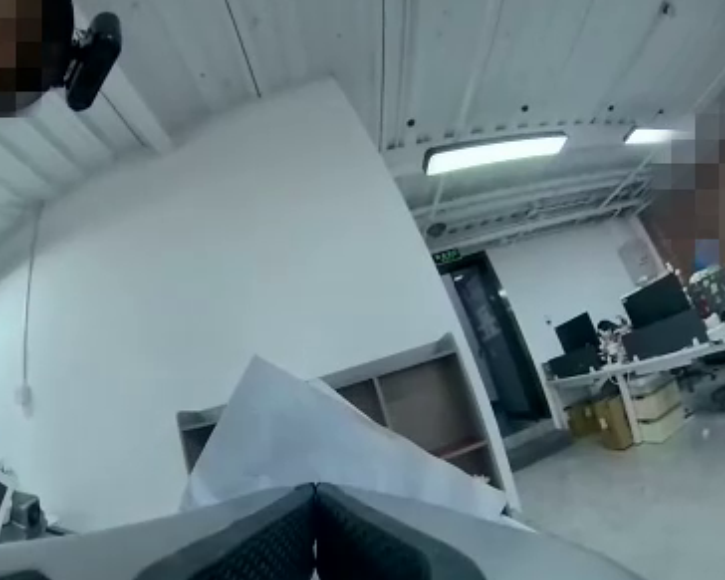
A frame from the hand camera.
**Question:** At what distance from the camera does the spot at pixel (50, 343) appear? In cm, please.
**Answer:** Maybe 99.0 cm.

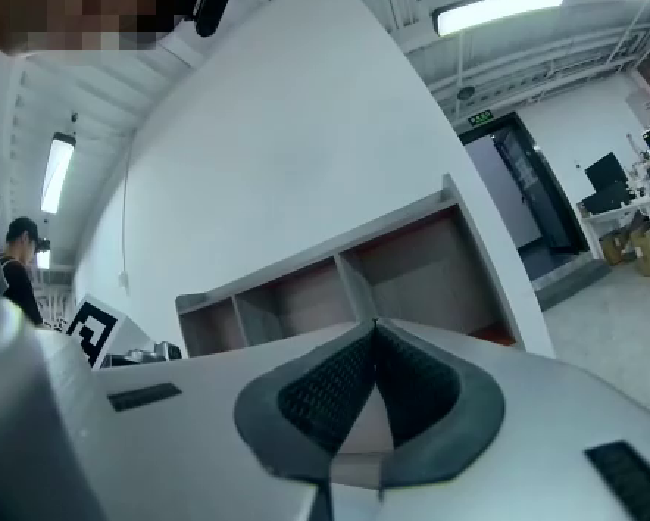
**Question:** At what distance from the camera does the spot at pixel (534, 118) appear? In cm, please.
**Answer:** Maybe 194.9 cm.

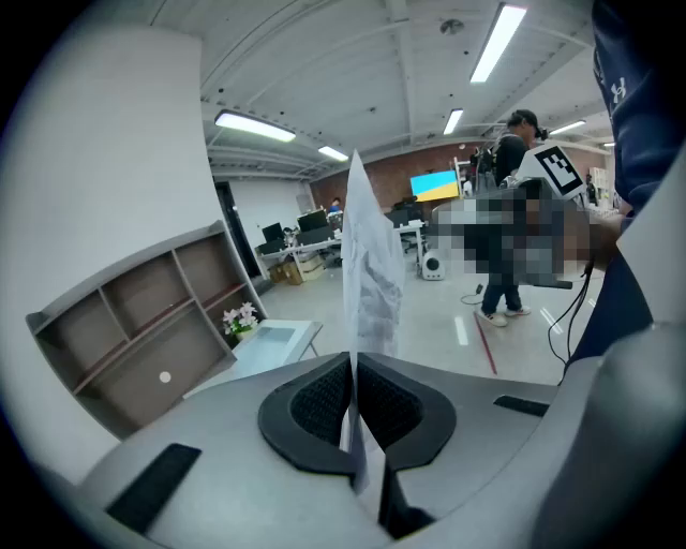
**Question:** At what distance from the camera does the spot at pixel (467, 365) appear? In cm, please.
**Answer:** Maybe 95.4 cm.

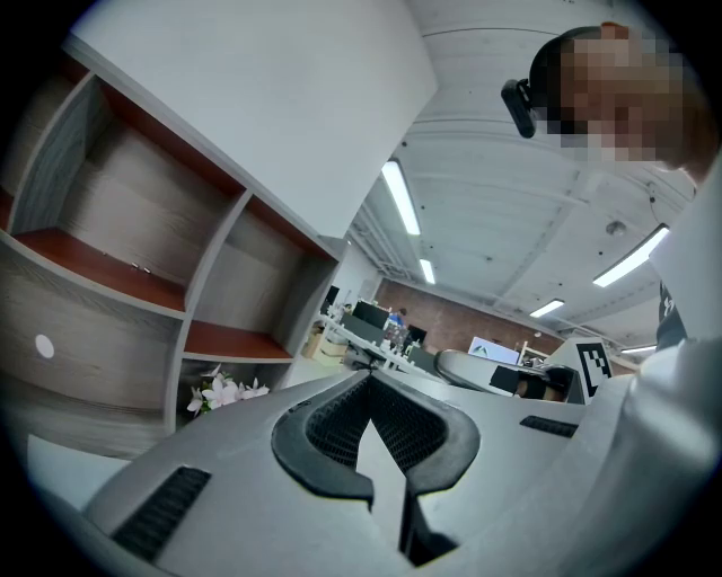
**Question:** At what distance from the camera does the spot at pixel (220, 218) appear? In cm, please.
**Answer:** Maybe 22.7 cm.

